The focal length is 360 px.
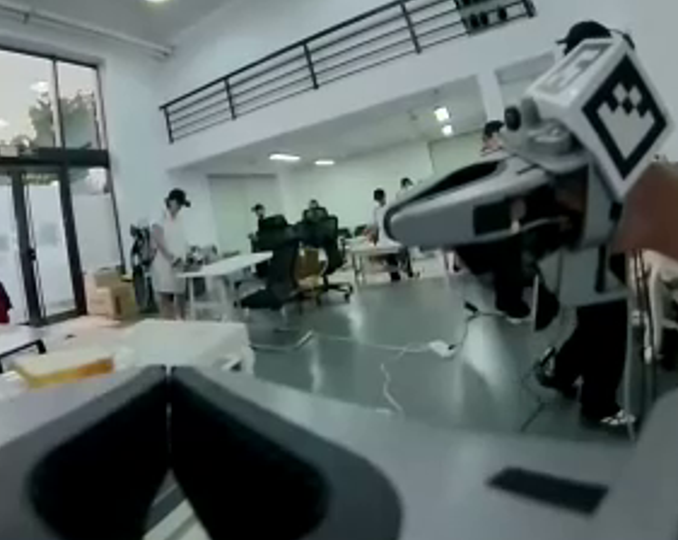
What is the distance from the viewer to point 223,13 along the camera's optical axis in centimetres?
493.3

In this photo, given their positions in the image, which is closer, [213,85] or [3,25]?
[3,25]

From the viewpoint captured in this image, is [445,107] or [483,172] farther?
[445,107]

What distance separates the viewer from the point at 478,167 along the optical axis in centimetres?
26.2

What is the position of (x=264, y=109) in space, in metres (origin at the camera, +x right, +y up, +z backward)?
(-0.993, 2.399, -5.103)

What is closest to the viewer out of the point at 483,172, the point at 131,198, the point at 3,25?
the point at 483,172

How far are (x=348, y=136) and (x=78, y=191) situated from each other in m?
4.424

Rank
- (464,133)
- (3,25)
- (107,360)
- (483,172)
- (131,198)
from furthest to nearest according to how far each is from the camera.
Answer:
(464,133), (131,198), (3,25), (107,360), (483,172)

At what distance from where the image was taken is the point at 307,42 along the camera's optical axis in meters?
4.672

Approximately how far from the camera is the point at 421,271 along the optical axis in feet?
17.788

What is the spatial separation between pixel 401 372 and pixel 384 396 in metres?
0.324

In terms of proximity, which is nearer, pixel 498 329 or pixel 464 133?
pixel 498 329

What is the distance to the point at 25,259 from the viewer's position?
11.776 ft

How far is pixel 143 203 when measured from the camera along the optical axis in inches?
203.62

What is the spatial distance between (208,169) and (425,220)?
6677 millimetres

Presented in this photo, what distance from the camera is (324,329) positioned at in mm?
3622

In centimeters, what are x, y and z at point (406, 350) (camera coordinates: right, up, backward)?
(51.1, -59.7, -293.7)

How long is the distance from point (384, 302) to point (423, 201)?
159.94 inches

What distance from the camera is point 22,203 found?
3525mm

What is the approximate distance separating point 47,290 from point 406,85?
18.443 feet

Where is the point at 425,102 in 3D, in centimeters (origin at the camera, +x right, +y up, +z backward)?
(131.2, 220.0, -496.2)

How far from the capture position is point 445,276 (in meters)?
5.024

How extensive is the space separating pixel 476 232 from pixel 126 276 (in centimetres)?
519.2
